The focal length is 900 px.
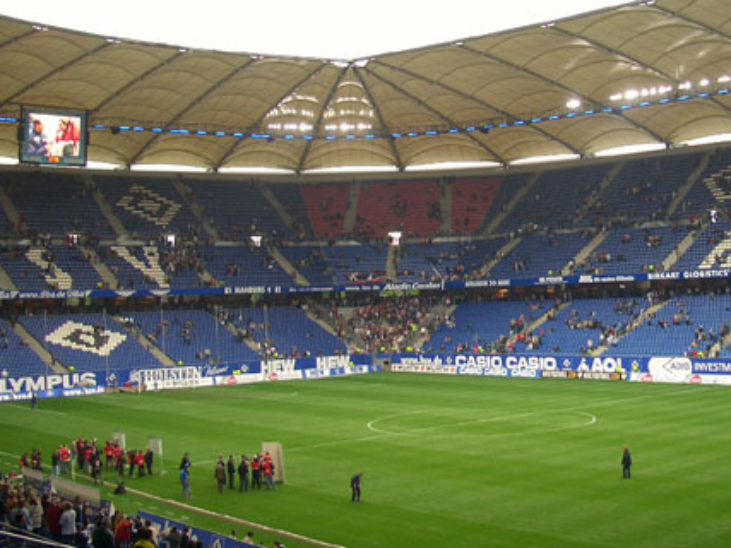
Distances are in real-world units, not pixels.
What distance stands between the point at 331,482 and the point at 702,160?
178ft

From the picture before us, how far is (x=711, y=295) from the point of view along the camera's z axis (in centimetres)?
6488

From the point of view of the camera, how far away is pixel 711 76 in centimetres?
5401

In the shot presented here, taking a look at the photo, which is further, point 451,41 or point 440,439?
point 451,41

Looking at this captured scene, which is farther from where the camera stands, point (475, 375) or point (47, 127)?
point (475, 375)

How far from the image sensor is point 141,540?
49.5 ft

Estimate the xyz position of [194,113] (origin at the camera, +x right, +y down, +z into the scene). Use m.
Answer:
(-12.20, -11.45, 65.48)

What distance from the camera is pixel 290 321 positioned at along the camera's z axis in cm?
7847

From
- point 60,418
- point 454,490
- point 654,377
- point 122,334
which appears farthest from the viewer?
point 122,334

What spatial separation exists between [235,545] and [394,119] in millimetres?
51791

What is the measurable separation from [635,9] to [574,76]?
12.2 m

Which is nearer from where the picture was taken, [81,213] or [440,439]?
[440,439]

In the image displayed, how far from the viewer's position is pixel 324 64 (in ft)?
188

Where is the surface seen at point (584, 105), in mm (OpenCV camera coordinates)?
(14956, -11519, 60722)

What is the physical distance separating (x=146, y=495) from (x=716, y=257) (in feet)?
157

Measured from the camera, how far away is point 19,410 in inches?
2123

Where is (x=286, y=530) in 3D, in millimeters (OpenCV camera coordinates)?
(-2236, 7311, 25943)

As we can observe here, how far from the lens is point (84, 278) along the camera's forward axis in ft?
235

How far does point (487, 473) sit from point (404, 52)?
2927cm

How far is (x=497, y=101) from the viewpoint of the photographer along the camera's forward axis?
62.5m

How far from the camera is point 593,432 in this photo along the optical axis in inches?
1546

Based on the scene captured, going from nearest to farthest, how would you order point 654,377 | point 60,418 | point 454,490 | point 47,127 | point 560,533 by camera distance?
point 560,533
point 454,490
point 47,127
point 60,418
point 654,377

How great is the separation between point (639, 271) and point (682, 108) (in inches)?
507
